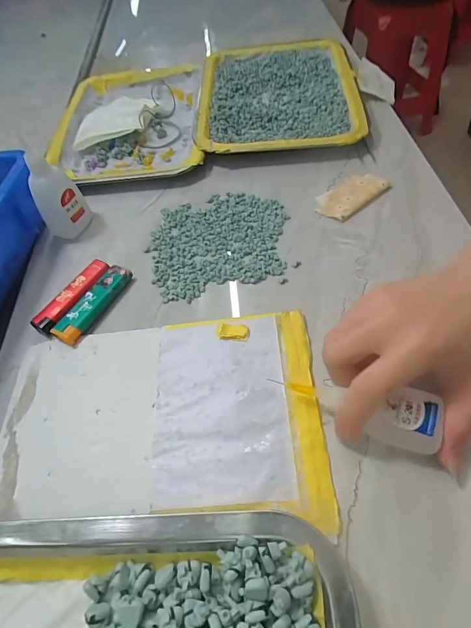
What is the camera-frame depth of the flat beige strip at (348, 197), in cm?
36.1
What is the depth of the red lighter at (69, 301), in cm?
32.4
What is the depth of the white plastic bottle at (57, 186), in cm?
34.4
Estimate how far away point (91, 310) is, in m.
0.31
